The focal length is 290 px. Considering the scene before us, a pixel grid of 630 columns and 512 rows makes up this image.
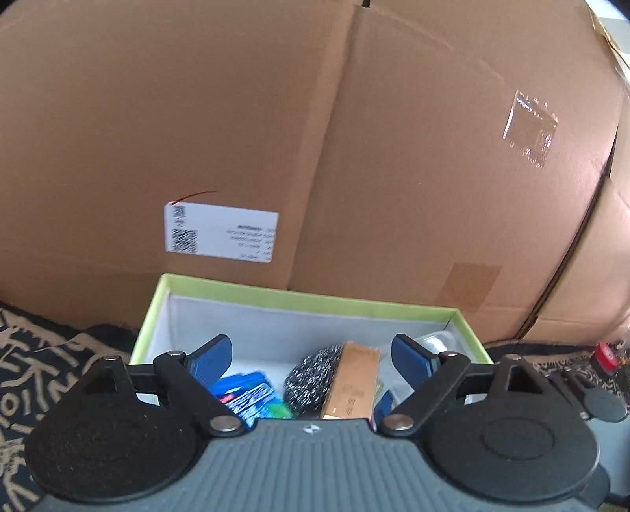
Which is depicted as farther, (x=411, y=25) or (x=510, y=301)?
(x=510, y=301)

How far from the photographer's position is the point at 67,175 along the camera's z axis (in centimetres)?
15.3

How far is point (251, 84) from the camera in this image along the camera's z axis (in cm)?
14.6

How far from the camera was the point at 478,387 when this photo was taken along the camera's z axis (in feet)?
0.264

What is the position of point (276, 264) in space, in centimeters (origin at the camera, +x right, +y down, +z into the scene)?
(-2.6, -0.2, 21.9)

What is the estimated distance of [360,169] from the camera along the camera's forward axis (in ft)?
0.607

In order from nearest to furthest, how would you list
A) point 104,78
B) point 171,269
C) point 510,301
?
point 104,78
point 171,269
point 510,301

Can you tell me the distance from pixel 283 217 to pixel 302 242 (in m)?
0.025

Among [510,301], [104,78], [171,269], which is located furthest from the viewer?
[510,301]

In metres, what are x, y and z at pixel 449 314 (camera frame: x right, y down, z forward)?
(0.140, 0.048, 0.271)

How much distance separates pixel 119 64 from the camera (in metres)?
0.121

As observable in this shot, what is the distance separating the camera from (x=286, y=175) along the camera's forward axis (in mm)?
182

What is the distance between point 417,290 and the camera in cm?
25.5

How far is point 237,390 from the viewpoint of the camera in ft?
0.590

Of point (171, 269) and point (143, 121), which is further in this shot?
point (171, 269)

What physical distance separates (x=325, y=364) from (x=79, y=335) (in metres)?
0.238

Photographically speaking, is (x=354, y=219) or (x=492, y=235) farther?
(x=492, y=235)

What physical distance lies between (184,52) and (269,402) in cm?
22.9

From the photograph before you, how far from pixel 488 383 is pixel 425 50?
0.189m

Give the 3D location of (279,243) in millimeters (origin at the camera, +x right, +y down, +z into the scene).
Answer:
(-22, -17, 210)

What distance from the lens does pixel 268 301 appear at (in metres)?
0.231

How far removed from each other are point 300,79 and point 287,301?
163mm

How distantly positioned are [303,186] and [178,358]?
0.133 m
